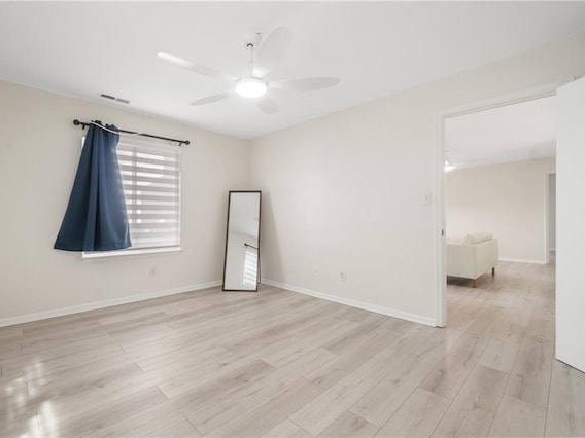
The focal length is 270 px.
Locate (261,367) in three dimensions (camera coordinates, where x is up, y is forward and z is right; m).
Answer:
(-1.13, 2.06, -0.25)

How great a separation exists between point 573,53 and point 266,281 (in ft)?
14.4

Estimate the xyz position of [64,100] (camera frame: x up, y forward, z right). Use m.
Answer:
(1.38, 3.03, -2.66)

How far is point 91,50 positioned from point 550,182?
390 inches

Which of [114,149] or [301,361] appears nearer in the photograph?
[301,361]

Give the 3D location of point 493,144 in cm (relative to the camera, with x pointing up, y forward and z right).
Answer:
(146, 551, 390)

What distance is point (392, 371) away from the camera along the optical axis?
6.72 feet

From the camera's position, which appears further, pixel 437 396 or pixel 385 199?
pixel 385 199

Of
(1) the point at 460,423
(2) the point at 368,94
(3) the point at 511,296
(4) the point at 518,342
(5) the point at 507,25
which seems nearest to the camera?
(1) the point at 460,423

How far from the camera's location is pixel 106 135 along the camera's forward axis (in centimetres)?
326

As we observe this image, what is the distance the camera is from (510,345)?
2.49 metres

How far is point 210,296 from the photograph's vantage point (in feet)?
12.8

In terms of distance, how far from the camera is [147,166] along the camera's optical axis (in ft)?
12.3

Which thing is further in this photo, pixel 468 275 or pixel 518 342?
pixel 468 275

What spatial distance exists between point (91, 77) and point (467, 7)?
3.30 m

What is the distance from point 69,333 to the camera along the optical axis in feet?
8.41

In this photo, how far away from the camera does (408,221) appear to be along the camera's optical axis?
122 inches

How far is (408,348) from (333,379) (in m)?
0.87

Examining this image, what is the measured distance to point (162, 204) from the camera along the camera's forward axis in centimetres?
391

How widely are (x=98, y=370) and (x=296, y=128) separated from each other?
3758 millimetres

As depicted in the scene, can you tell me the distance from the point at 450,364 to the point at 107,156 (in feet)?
13.5

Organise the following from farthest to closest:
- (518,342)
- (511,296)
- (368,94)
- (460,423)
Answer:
1. (511,296)
2. (368,94)
3. (518,342)
4. (460,423)

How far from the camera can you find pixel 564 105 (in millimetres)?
2165
